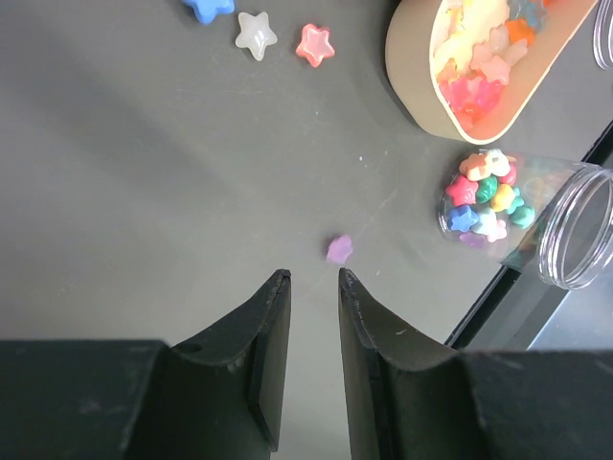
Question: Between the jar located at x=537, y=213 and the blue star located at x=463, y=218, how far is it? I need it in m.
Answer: 0.056

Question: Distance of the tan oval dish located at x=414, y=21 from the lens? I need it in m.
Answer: 0.199

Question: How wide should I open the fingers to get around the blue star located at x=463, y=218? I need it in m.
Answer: 0.022

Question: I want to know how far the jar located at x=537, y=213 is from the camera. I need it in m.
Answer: 0.242

